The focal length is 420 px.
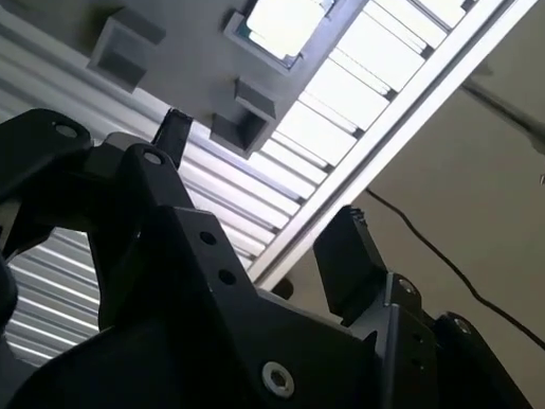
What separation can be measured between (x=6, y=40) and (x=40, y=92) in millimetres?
42

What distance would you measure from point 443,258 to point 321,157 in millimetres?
1265

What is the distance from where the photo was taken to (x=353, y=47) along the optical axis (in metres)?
0.31

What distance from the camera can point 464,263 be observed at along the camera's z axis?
154.3cm

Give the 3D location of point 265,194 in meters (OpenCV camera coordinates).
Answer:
(-0.007, -0.009, 0.377)

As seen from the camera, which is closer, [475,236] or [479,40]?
[479,40]

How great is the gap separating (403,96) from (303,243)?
16.2 centimetres

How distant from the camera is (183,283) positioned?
7.5 cm

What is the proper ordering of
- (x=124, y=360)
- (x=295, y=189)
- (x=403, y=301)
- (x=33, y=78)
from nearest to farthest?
(x=124, y=360) → (x=403, y=301) → (x=33, y=78) → (x=295, y=189)

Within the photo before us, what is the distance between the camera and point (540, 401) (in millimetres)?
2130

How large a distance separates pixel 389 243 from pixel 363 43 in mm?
1250

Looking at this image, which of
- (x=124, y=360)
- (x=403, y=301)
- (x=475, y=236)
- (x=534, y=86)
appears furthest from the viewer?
(x=475, y=236)

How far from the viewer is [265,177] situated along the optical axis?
370mm

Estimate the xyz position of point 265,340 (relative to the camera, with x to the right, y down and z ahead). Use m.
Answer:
(-0.001, 0.022, 0.068)

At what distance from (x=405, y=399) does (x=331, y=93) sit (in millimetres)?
283

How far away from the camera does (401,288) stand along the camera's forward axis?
0.12 metres

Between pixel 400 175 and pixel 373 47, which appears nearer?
pixel 373 47

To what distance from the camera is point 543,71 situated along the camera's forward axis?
118.0 cm

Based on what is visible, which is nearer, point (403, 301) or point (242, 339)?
point (242, 339)

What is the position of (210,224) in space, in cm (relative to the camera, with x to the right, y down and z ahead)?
(-1.3, 0.4, 8.8)

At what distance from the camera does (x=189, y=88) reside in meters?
0.31

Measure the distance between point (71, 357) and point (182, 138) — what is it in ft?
0.26

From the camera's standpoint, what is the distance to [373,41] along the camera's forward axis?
309mm
